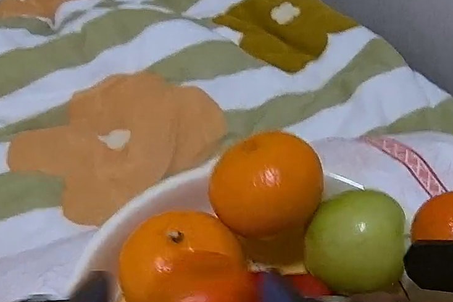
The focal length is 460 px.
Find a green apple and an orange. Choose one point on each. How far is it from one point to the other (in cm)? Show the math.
Green apple: pixel (355, 241), depth ≈ 20.8 cm
Orange: pixel (266, 183), depth ≈ 21.8 cm
Difference in the image plane ≈ 5.1 cm
Depth difference = 21.8 − 20.8 = 1.0 cm
Total distance = √(difference in the image plane² + depth difference²) = √(5.1² + 1.0²) = 5.2 cm
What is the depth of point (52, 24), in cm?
82.0
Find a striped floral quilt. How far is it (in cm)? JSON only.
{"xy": [10, 93], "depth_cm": 66.6}
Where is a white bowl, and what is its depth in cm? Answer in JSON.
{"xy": [121, 223], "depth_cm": 24.2}
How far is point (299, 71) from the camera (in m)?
0.664
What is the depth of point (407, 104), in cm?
54.6
